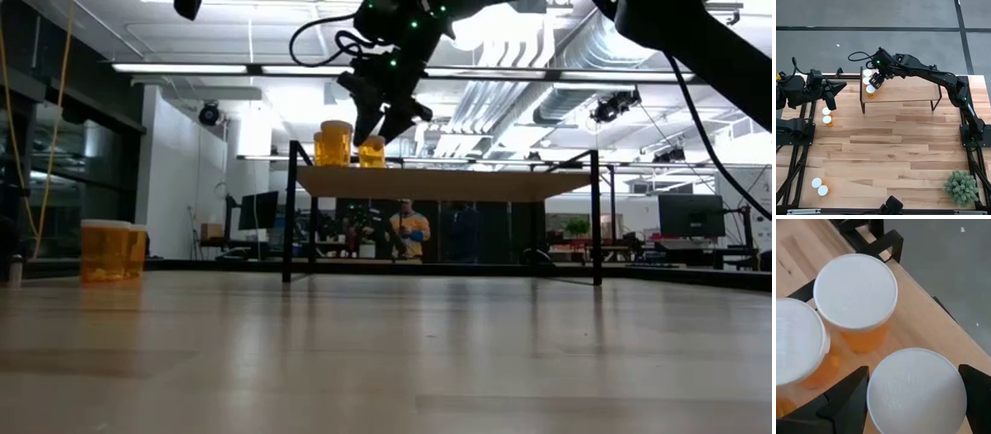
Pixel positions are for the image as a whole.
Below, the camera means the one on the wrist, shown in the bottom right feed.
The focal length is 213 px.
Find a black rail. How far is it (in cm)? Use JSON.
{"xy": [878, 243], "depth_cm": 16.6}
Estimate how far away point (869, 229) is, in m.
0.38
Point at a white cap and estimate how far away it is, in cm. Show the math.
Pixel: (916, 396)
Edge pixels: (867, 399), (966, 399)
Size in pixels = 966 - 867 = 99 px
Real size: about 4.3 cm
Depth = focal length * real size / size in pixels = 213 * 4.3 / 99 = 9.3 cm
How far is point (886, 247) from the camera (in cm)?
16.7
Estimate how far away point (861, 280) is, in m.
0.11
